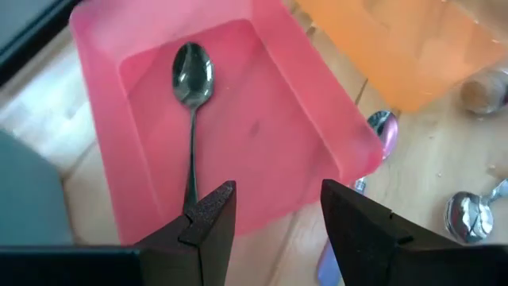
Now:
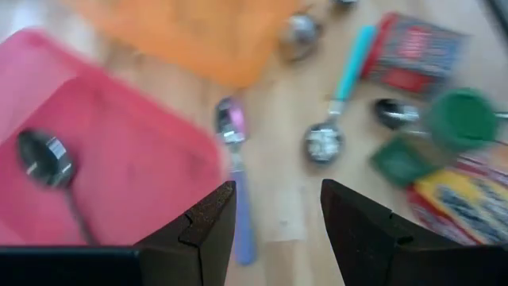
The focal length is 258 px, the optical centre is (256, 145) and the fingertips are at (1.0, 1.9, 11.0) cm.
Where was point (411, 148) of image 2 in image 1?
out of view
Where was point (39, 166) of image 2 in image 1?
[188, 79]
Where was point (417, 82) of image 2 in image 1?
out of view
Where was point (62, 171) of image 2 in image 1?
[203, 93]
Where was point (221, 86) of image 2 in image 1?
[379, 96]
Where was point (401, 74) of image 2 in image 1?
out of view
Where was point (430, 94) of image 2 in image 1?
out of view
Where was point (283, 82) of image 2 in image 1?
[447, 129]
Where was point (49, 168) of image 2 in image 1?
[193, 85]
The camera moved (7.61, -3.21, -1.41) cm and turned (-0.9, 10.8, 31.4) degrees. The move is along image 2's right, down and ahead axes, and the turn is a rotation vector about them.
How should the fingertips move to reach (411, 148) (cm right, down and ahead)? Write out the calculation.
Match in image 1: out of view, so can't triangulate
Depth by eye ~ 19.9 cm
Right of the camera ~ 12.1 cm
Down from the camera ~ 0.3 cm
From the fingertips = (right, down, depth) - fingertips = (12.1, 0.3, 19.9) - (1.0, 1.9, 11.0) = (11.1, -1.6, 8.9) cm
Is that point where the fingertips would close? no
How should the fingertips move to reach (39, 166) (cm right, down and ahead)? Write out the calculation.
Match in image 1: (188, 79)
Lens distortion: small
Corrected for the turn = (188, 79) rotated by (0.9, -10.8, -31.4) degrees = (106, 132)
Parallax in x = 106 - 39 = 67 px
Pixels from centre = 106 - 256 = -150 px
Depth = (focal length * move right - pixels from centre * move ahead) / parallax = (258 * 7.61 - (-150) * (-1.41)) / 67 = (1963.38 - 211.5) / 67 = 1751.88 / 67 = 26.1 cm
Right of the camera ~ -22.3 cm
Down from the camera ~ 2.2 cm
From the fingertips = (right, down, depth) - fingertips = (-22.3, 2.2, 26.1) - (1.0, 1.9, 11.0) = (-23.3, 0.3, 15.1) cm
Is that point where the fingertips would close? no
